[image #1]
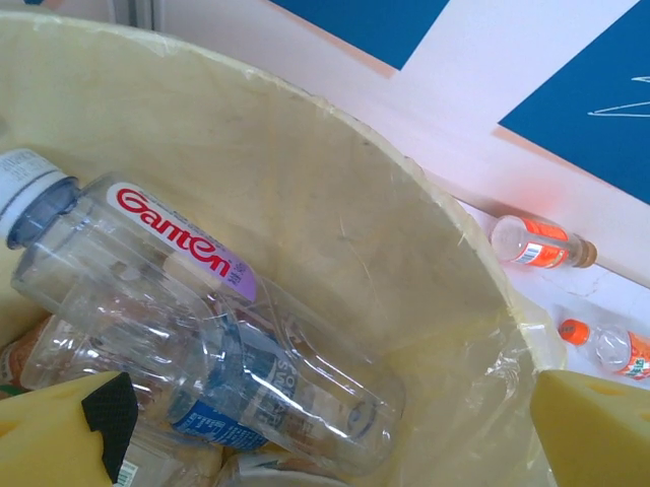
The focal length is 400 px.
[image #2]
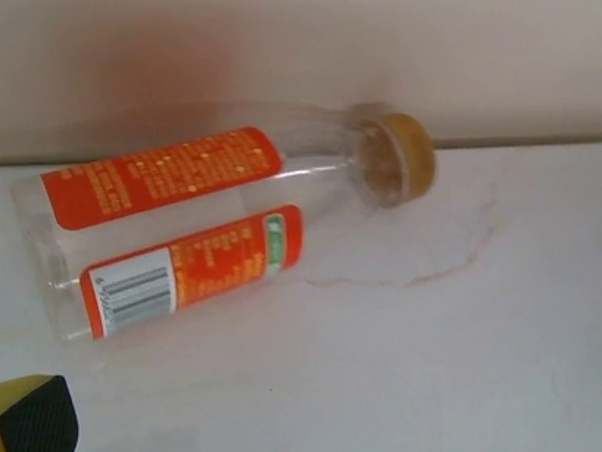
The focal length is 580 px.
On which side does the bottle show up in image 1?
Right.
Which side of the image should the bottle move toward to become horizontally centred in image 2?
Right.
